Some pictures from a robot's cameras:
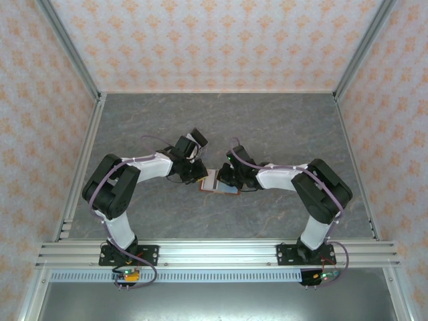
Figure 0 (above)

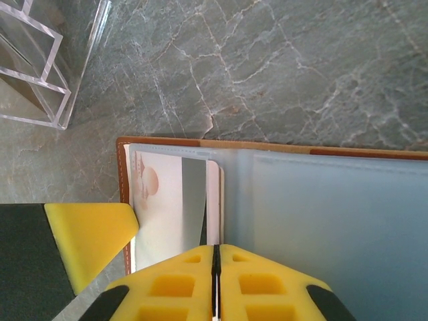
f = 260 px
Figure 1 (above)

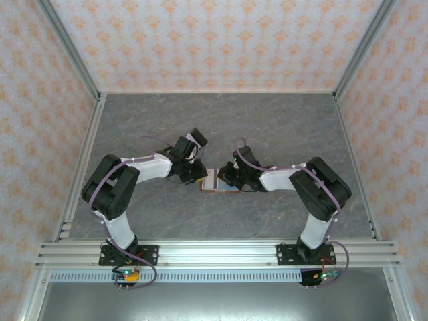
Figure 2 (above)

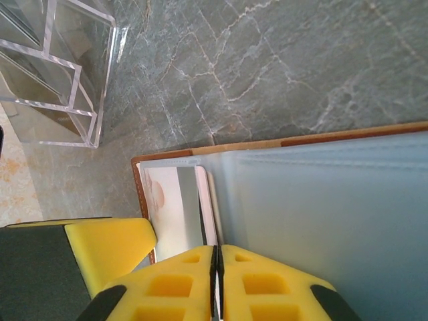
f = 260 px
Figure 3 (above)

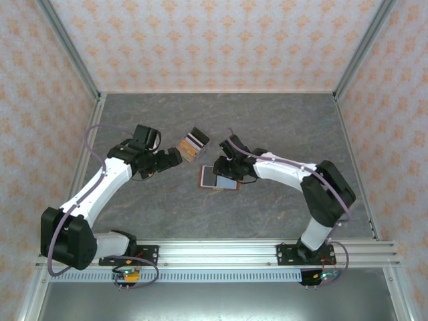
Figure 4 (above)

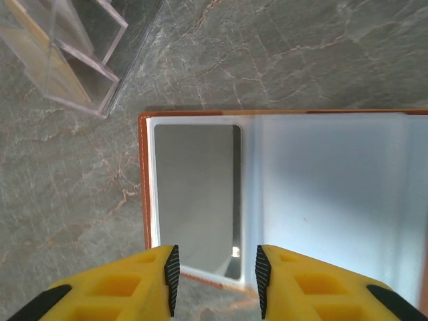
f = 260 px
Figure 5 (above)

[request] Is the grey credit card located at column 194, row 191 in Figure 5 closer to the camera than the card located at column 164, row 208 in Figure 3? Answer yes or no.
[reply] no
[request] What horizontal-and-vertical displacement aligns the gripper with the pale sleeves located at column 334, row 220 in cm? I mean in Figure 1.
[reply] right by 3.3 centimetres; up by 2.5 centimetres
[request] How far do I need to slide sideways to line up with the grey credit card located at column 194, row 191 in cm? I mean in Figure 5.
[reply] left by 1.3 centimetres
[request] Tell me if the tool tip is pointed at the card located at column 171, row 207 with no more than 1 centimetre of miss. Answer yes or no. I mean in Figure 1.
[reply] no
